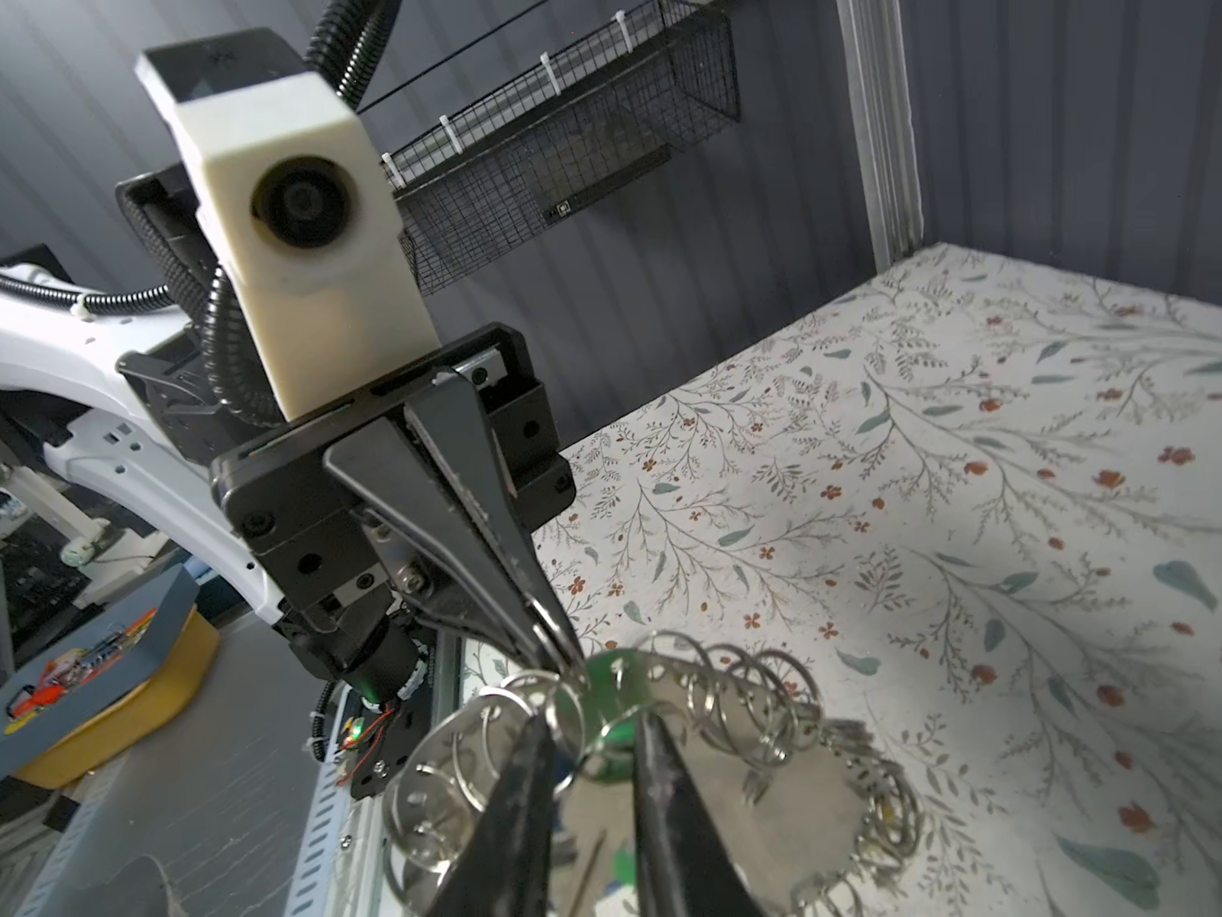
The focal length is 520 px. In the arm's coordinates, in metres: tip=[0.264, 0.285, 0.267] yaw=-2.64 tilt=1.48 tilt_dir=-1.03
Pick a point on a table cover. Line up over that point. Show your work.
Table cover: pixel (1005, 491)
Spot straight below the gripper: (593, 747)
Gap right in the image: about 0.230 m
Gap up in the image: about 0.248 m
Image right, in the arm's axes = (cos(yaw), sin(yaw)) = (cos(-2.64), sin(-2.64)) = (-0.877, -0.481)
Image up, in the arm's axes = (-sin(yaw), cos(yaw)) = (0.481, -0.877)
Move = gap right * image right + gap up * image up = 0.230 * (-0.877, -0.481) + 0.248 * (0.481, -0.877) = (-0.082, -0.328) m
New position = tip + move = (0.264, 0.285) + (-0.082, -0.328) = (0.182, -0.043) m
Distance to move = sqrt((-0.082)^2 + (-0.328)^2) = 0.338 m
Lined up to begin with (within 0.02 m)? 0.338 >= 0.02, so no
